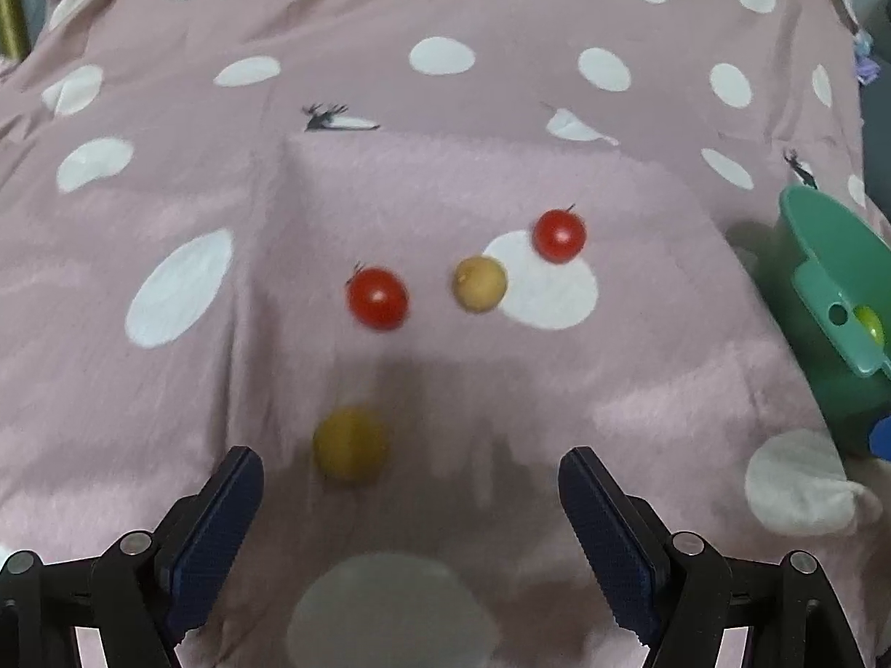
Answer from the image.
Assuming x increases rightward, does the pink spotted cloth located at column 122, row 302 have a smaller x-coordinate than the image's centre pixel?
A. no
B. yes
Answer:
B.
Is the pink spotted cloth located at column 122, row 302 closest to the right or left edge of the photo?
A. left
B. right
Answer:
A.
